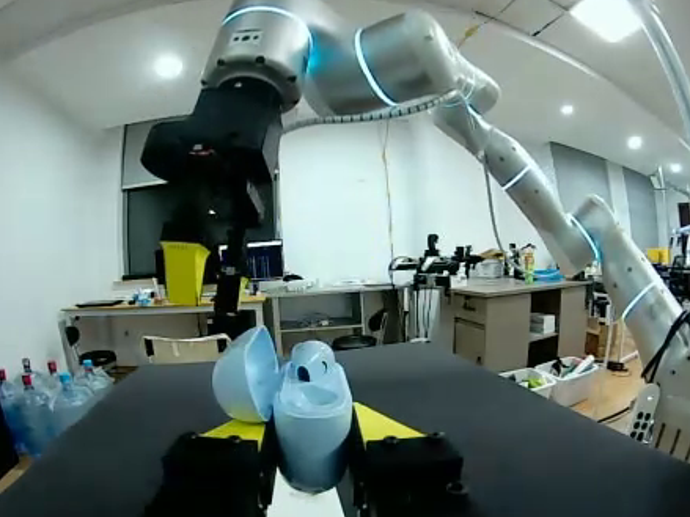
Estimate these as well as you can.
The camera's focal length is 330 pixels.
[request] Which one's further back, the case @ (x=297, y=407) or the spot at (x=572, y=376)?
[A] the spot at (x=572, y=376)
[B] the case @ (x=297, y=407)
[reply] [A]
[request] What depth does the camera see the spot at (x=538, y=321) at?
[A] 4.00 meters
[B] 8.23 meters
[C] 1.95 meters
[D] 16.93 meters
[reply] [C]
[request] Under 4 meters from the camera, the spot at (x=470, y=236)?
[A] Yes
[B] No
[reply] [A]
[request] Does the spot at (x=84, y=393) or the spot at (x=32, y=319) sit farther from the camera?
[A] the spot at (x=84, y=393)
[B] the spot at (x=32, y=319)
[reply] [B]
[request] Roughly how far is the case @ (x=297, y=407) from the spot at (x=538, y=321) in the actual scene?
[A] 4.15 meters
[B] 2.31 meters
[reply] [B]
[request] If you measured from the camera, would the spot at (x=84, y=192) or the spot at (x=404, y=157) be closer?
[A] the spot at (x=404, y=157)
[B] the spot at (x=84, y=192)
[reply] [B]
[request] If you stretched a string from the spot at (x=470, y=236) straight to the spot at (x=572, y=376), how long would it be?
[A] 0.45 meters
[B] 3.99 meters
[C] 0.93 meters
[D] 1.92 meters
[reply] [D]
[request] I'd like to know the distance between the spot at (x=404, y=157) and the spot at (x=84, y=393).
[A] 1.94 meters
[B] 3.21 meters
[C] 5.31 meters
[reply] [B]
